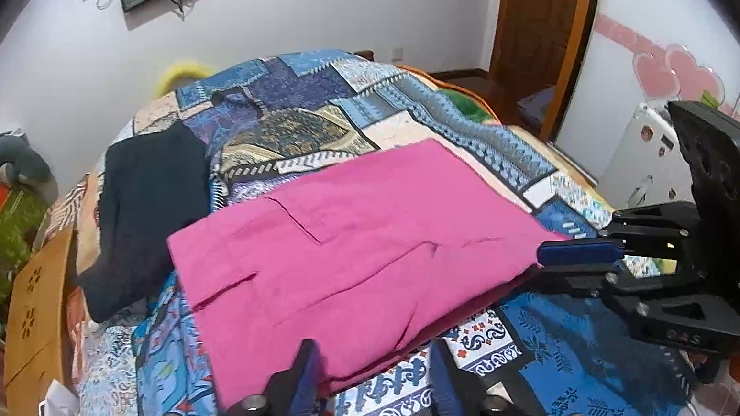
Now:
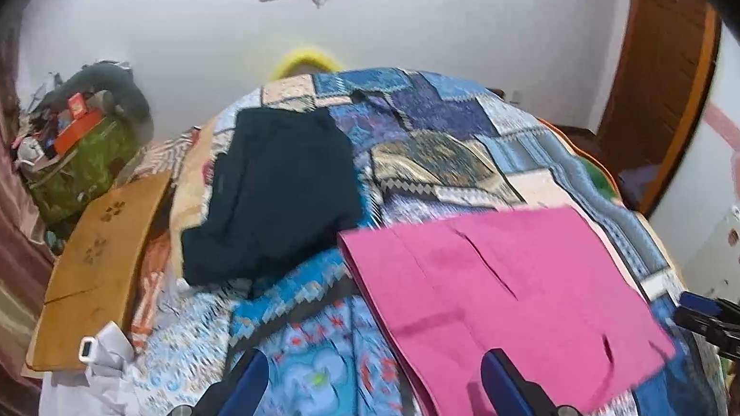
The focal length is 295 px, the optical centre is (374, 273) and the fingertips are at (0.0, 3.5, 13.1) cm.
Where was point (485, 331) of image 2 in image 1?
[275, 284]
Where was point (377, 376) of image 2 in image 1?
[195, 354]
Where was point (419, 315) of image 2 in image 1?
[214, 288]
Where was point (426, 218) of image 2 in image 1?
[260, 195]
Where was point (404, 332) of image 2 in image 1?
[199, 307]
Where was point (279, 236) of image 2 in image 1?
[147, 255]
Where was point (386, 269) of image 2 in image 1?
[191, 256]
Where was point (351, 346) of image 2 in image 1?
[180, 333]
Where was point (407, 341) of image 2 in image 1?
[201, 315]
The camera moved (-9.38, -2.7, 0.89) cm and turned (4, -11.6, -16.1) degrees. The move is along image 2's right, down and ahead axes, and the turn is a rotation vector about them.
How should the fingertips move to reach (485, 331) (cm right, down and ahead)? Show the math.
Same point in image 1: (275, 284)
Lens distortion: too large to triangulate
Depth ≈ 16.7 cm
Right of the camera ≈ 6.7 cm
Down from the camera ≈ 3.5 cm
From the fingertips = (right, down, depth) − fingertips = (6.7, 3.5, 16.7) − (0.0, 3.5, 13.1) = (6.7, 0.0, 3.6) cm
Between the fingers? no
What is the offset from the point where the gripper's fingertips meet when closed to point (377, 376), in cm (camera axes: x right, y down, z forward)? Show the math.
Same point in image 1: (195, 354)
Lens distortion: too large to triangulate
Depth ≈ 16.7 cm
Right of the camera ≈ 0.2 cm
Down from the camera ≈ 6.1 cm
From the fingertips = (right, down, depth) − fingertips = (0.2, 6.1, 16.7) − (0.0, 3.5, 13.1) = (0.2, 2.6, 3.6) cm
Between the fingers? no
